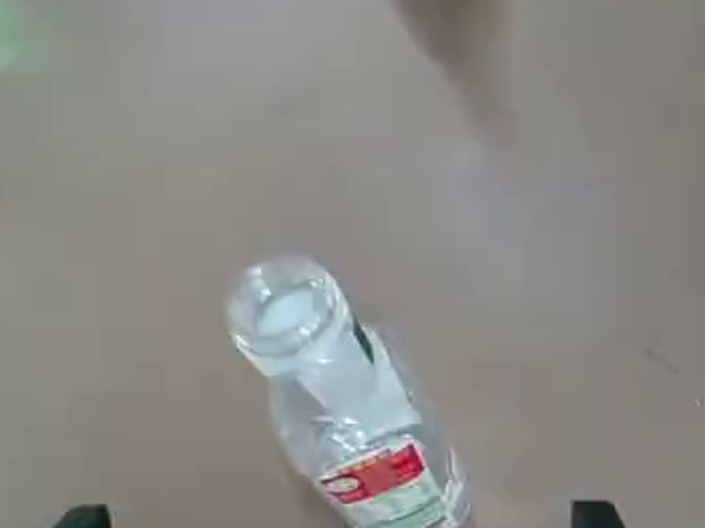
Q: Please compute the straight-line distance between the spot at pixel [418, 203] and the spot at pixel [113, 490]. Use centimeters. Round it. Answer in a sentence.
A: The actual distance between the spot at pixel [418, 203] and the spot at pixel [113, 490] is close to 27 centimeters.
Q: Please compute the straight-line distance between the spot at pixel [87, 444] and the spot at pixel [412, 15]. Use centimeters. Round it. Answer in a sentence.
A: The actual distance between the spot at pixel [87, 444] and the spot at pixel [412, 15] is close to 43 centimeters.
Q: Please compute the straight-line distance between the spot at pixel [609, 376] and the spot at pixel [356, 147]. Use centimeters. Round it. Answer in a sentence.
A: The actual distance between the spot at pixel [609, 376] and the spot at pixel [356, 147] is close to 26 centimeters.
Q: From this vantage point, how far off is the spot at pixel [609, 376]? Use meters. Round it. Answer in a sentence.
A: In this image, the depth of the spot at pixel [609, 376] is roughly 0.43 meters.
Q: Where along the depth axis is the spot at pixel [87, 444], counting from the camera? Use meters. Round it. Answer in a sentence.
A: The depth of the spot at pixel [87, 444] is 0.50 meters.
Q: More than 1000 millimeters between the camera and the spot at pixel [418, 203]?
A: no
